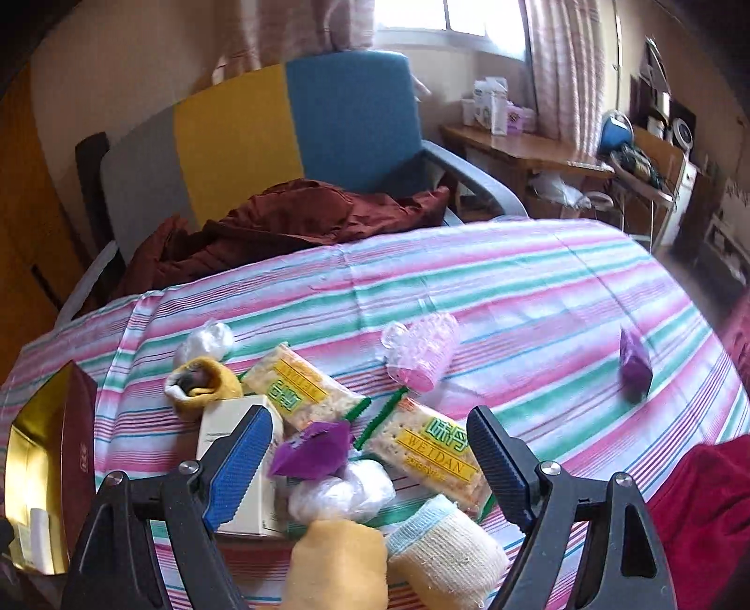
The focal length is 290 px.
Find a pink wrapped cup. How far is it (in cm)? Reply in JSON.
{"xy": [422, 353], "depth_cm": 22.5}
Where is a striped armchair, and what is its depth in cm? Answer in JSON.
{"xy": [281, 137], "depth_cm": 68.3}
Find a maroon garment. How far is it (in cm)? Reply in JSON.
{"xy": [290, 221], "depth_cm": 46.2}
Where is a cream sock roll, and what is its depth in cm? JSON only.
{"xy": [445, 549], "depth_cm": 11.9}
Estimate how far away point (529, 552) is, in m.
0.041
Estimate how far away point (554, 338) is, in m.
0.255
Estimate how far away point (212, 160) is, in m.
0.677
